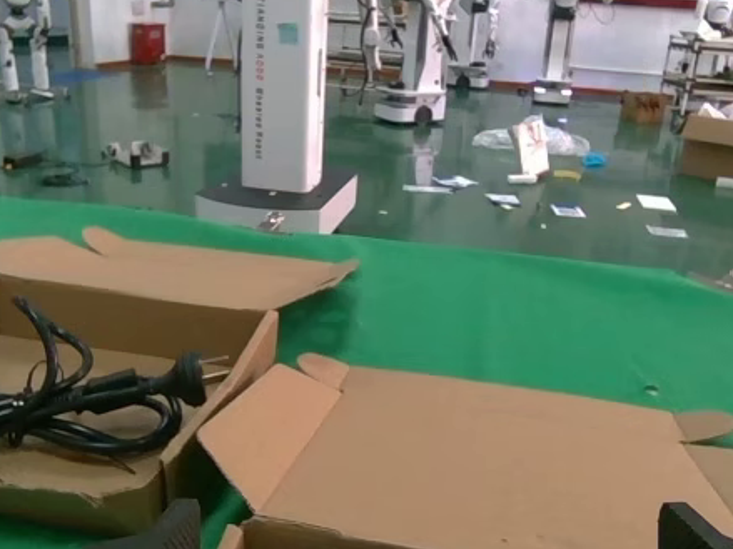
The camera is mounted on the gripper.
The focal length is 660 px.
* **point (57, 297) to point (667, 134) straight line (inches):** 234.4
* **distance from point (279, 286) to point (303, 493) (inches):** 11.0
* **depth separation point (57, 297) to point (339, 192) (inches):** 87.9
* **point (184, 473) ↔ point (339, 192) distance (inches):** 96.3
